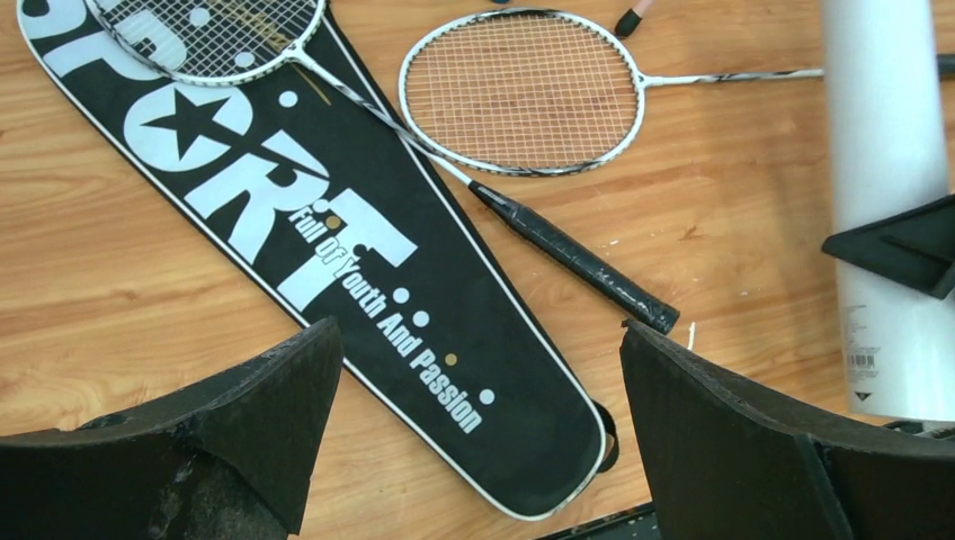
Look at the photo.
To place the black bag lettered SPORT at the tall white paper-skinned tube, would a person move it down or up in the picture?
up
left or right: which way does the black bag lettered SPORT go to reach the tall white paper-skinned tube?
right
